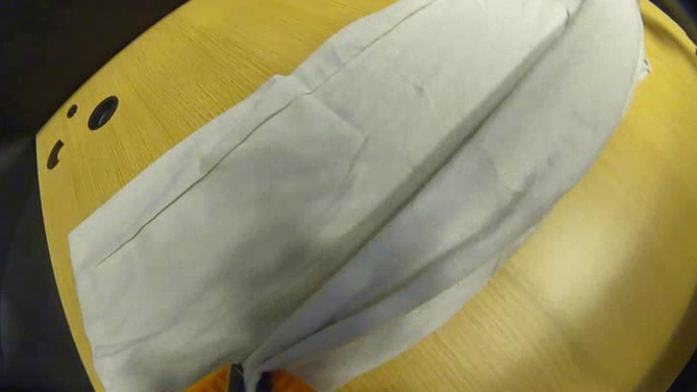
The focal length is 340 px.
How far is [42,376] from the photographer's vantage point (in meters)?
0.282

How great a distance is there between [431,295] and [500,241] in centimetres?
5.0

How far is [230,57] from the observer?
306 millimetres

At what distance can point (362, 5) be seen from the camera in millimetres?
303

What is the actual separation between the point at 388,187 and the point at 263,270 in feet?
0.319

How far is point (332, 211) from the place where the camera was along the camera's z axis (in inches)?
8.09

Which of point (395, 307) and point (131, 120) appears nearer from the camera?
point (395, 307)

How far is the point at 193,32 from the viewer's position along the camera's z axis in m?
0.350

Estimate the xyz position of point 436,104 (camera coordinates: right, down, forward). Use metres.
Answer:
(0.065, -0.072, 0.225)

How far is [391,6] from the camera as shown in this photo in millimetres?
286

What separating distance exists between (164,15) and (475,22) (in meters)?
0.436

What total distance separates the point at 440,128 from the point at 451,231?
86mm

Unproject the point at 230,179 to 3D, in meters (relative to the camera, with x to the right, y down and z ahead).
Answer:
(-0.084, -0.014, 0.230)

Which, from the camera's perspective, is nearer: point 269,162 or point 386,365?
point 386,365

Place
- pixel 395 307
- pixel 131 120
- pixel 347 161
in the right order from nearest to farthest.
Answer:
1. pixel 395 307
2. pixel 347 161
3. pixel 131 120

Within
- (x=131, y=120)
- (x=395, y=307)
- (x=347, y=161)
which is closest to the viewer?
(x=395, y=307)

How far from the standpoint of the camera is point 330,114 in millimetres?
238

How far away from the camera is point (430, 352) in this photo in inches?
6.41

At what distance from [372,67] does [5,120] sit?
517 millimetres

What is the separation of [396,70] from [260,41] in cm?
15.7

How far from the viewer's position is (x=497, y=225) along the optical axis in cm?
16.8

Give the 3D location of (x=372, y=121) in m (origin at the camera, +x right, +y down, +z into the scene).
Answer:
(0.019, -0.058, 0.228)

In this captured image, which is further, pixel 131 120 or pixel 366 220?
pixel 131 120
